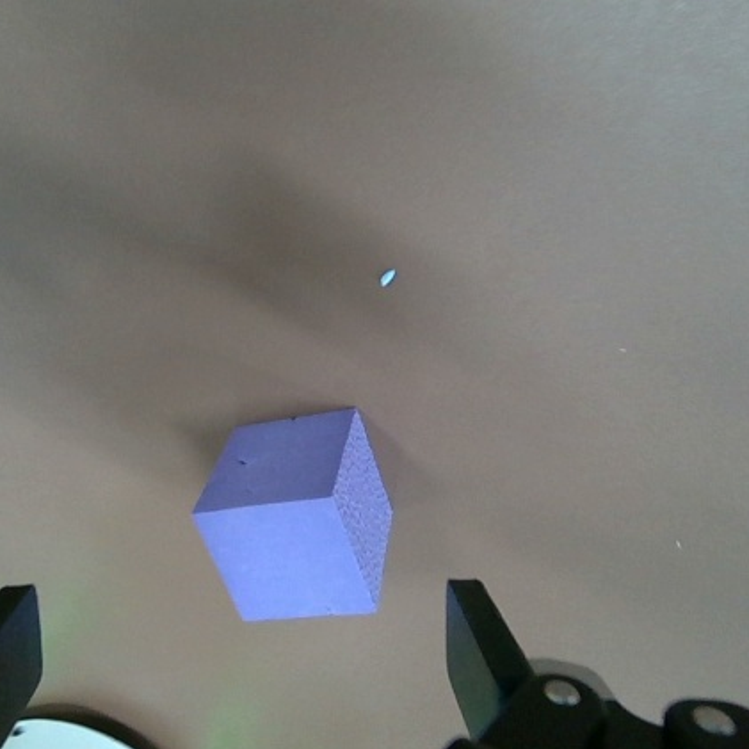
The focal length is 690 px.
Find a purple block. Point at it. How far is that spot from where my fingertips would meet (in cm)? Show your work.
Where the fingertips would meet: pixel (243, 593), depth: about 16.4 cm
Purple block: pixel (294, 507), depth: about 25.0 cm
Forward = object depth - fingertip depth = 25.0 - 16.4 = 8.6 cm
Right of the fingertips: about 1.3 cm
Down from the fingertips: about 0.0 cm
Straight-line distance = sqrt(forward^2 + right^2 + down^2) = sqrt(8.6^2 + 1.3^2 + 0.0^2) = 8.7 cm
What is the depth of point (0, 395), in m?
0.335
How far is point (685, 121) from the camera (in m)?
0.216
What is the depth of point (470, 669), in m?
0.128
